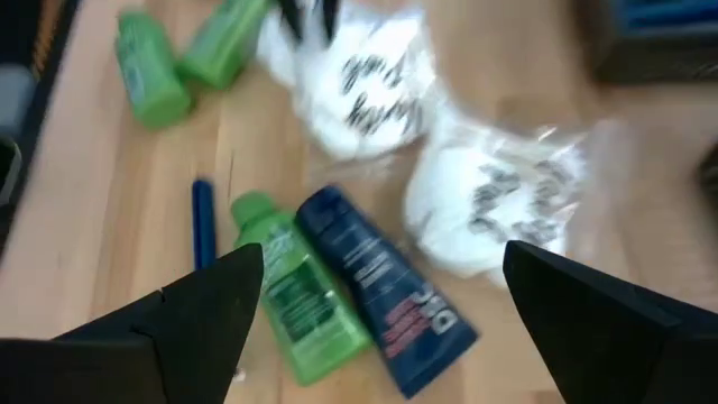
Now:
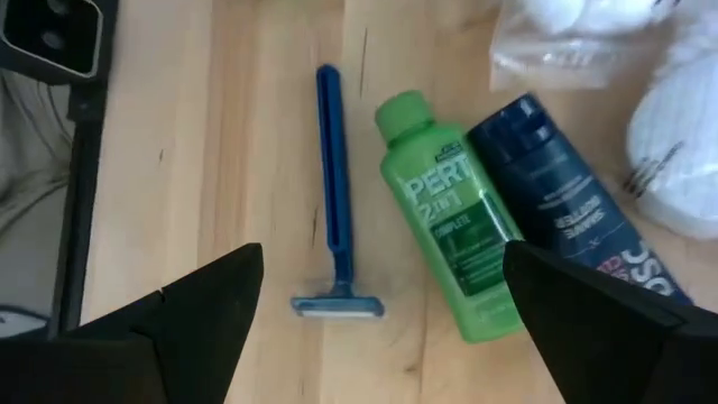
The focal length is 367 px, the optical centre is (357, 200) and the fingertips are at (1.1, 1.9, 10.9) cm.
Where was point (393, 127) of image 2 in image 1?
[243, 215]
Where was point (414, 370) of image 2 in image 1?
out of view
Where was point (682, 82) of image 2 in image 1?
[428, 171]
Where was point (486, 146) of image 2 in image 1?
[305, 224]
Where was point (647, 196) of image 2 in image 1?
[423, 249]
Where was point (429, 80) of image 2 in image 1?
[279, 182]
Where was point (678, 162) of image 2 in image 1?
[435, 221]
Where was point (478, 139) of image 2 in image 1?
[300, 220]
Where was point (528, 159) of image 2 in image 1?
[333, 229]
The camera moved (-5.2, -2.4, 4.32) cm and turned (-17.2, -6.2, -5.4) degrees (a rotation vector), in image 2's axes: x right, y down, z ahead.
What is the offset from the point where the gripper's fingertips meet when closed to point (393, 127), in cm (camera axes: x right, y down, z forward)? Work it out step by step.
In image 1: (243, 215)
Lens distortion: small
Without the rotation = (243, 215) rotated by (17.2, 6.2, 5.4) degrees = (286, 95)
Shift in x = 286 - 393 = -107 px
Pixels from centre = 286 - 357 = -71 px
Depth = (focal length * move right - pixels from centre * move ahead) / shift = (367 * (-5.2) - (-71) * 4.32) / (-107) = (-1908.4 - (-306.72)) / (-107) = -1601.68 / (-107) = 15.0 cm
Right of the camera = (x - centre x) * depth / focal length = (393 - 357) * 15.0 / 367 = 1.5 cm
Down from the camera = (y - centre y) * depth / focal length = (127 - 200) * 15.0 / 367 = -3.0 cm
From the fingertips = (right, down, depth) - fingertips = (1.5, -3.0, 15.0) - (1.1, 1.9, 10.9) = (0.4, -4.9, 4.1) cm
Is that point where the fingertips would close? no
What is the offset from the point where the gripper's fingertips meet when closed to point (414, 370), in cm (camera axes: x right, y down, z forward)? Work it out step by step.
In image 1: out of view, so can't triangulate
Estimated depth ~ 15.4 cm
Right of the camera = (x - centre x) * depth / focal length = (414 - 357) * 15.4 / 367 = 2.4 cm
Down from the camera = (y - centre y) * depth / focal length = (370 - 200) * 15.4 / 367 = 7.1 cm
From the fingertips = (right, down, depth) - fingertips = (2.4, 7.1, 15.4) - (1.1, 1.9, 10.9) = (1.3, 5.2, 4.5) cm
Is that point where the fingertips would close? no
